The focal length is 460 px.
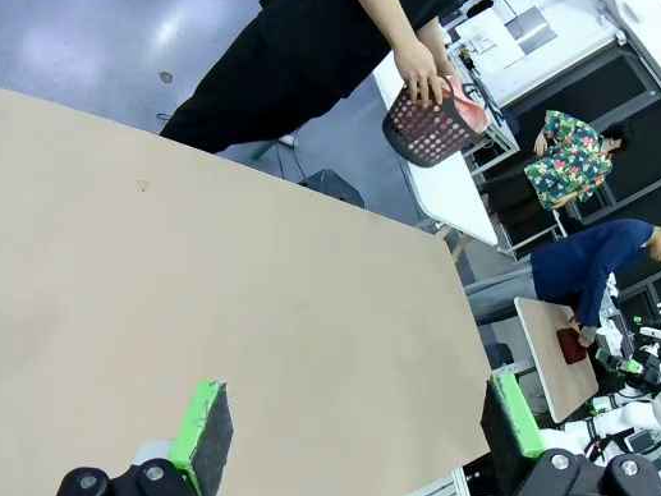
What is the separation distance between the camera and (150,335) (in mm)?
519

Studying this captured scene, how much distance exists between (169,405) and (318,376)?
264mm

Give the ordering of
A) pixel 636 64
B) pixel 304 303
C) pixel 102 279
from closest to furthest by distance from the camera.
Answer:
pixel 102 279 < pixel 304 303 < pixel 636 64

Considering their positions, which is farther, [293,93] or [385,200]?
[385,200]

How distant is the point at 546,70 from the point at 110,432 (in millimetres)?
4567

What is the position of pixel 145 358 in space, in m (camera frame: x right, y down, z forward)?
(-0.216, 0.126, 0.499)

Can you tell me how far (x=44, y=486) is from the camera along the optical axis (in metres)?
0.34

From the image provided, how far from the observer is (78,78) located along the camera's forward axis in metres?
1.66

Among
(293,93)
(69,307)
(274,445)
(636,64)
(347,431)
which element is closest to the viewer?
(69,307)

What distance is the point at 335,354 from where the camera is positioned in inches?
29.37

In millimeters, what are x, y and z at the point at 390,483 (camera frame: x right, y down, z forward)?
(95, 387, 690)

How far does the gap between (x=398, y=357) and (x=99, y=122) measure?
0.67 metres

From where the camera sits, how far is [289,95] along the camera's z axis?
3.418 ft

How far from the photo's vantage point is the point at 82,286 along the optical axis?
478mm

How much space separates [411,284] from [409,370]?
23.1 centimetres

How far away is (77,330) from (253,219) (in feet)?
1.20

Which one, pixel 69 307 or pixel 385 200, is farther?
pixel 385 200

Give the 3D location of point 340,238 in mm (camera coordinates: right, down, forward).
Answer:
(20, -19, 918)

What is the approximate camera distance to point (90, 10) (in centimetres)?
183.5

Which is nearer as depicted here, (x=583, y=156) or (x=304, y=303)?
(x=304, y=303)

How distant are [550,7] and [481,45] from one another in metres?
1.09

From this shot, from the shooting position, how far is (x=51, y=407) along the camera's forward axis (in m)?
0.39

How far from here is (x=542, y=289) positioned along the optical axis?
7.499ft
